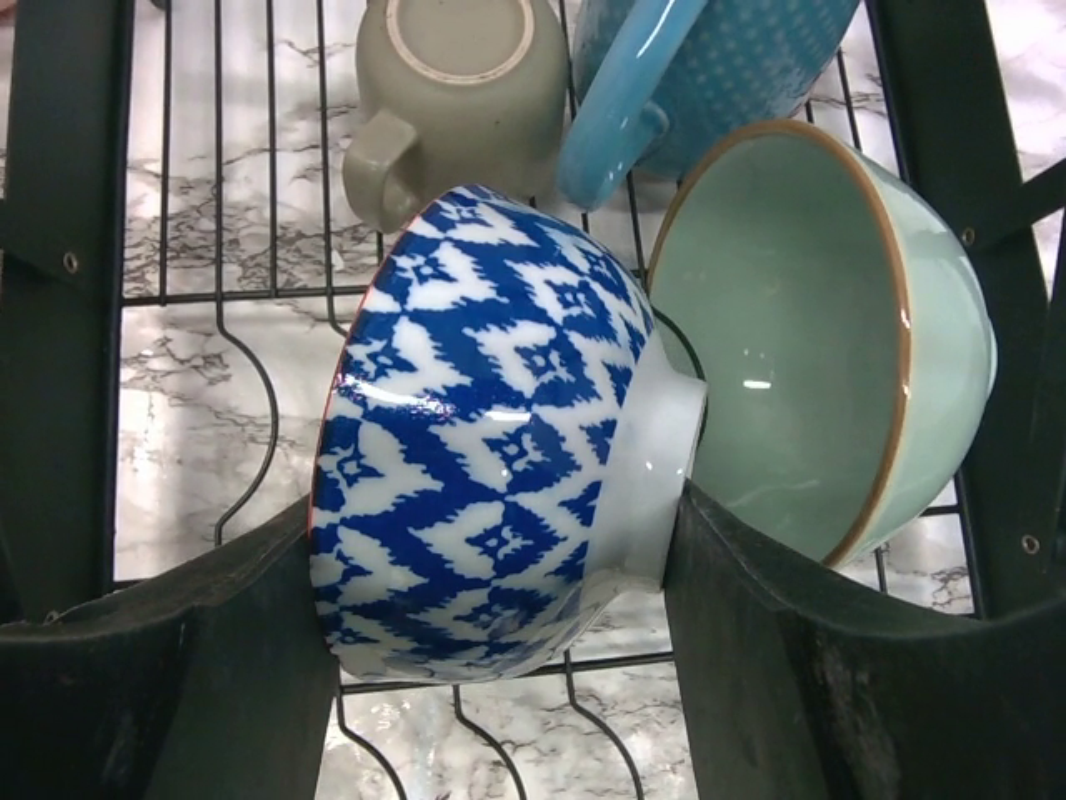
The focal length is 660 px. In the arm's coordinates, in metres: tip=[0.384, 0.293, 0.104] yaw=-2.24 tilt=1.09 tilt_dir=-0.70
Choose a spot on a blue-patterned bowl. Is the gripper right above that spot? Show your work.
Blue-patterned bowl: at (500, 450)
Where the gripper would land: (510, 489)
Error right in the picture ~ -0.003 m
Error up in the picture ~ 0.002 m
Picture right, in the arm's axes = (cos(yaw), sin(yaw)) = (cos(-2.24), sin(-2.24)) = (-0.620, -0.784)
Picture up, in the arm's axes = (-sin(yaw), cos(yaw)) = (0.784, -0.620)
Move = error right * picture right + error up * picture up = -0.003 * (-0.620, -0.784) + 0.002 * (0.784, -0.620) = (0.003, 0.001) m
Goal = tip + move = (0.384, 0.293) + (0.003, 0.001) = (0.387, 0.294) m
Length of the move = sqrt(0.003**2 + 0.001**2) = 0.003 m
Lined up (within 0.02 m)? 0.003 < 0.02, so yes
